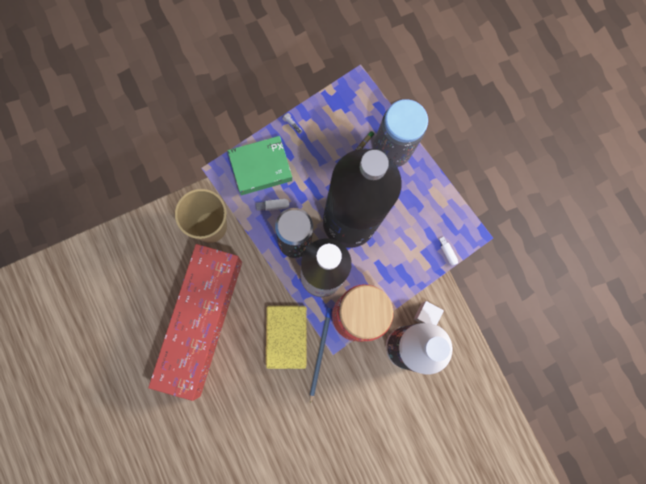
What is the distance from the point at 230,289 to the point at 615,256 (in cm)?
128.7

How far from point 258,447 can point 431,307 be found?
1.114 feet

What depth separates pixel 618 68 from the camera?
70.22 inches

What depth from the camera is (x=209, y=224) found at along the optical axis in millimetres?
922

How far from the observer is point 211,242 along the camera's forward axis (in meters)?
0.91

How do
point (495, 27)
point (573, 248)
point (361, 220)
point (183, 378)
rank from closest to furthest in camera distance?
point (361, 220)
point (183, 378)
point (573, 248)
point (495, 27)

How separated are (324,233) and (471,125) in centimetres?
97.7

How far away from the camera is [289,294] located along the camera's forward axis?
0.91 m

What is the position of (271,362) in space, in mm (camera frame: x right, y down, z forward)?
(-77, 182, 865)

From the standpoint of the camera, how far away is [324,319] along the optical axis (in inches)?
35.70

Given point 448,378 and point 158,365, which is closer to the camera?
point 158,365

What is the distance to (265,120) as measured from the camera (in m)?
1.70

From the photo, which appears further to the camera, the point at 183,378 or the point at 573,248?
the point at 573,248

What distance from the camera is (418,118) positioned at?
0.83 m

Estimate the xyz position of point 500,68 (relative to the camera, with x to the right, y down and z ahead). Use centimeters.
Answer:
(54.7, -53.5, 176.6)

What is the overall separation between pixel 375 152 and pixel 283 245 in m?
0.25

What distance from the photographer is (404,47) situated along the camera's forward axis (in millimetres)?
1764
